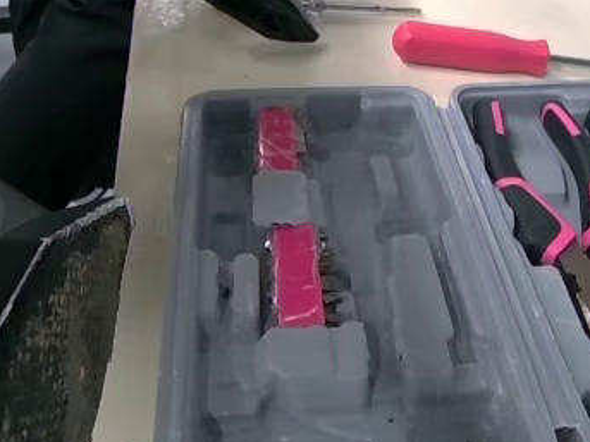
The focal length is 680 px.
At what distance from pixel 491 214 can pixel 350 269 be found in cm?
6.2

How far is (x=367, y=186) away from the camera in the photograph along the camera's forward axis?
28.8 centimetres

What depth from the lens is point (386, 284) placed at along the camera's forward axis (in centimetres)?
25.2

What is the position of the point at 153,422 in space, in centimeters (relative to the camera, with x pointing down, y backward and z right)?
(6.4, -21.9, -4.5)

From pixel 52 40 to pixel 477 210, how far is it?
709mm

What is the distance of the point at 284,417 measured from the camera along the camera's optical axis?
0.709 feet

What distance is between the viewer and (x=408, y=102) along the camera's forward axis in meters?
0.31

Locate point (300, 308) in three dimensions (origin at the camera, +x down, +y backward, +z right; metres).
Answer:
(0.031, -0.237, 0.002)

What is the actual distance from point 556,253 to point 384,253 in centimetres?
6.4

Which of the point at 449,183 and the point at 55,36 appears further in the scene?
the point at 55,36

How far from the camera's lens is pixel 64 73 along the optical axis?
2.708 feet

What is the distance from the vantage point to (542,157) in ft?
0.98

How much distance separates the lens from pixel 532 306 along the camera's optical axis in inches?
9.31

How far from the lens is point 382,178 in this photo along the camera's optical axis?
292 millimetres

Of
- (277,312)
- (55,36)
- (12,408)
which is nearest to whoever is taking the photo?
(12,408)

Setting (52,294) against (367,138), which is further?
(367,138)

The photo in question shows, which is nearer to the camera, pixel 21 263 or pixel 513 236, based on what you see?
pixel 21 263

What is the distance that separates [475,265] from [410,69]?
5.96 inches

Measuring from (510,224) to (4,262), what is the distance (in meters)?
0.23

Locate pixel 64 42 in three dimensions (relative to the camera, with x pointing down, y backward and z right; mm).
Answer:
(-222, -827, -288)

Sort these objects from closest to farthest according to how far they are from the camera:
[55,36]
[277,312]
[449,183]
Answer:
1. [277,312]
2. [449,183]
3. [55,36]

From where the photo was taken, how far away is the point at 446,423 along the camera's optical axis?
0.21 meters

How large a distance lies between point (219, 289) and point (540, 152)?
0.518 feet
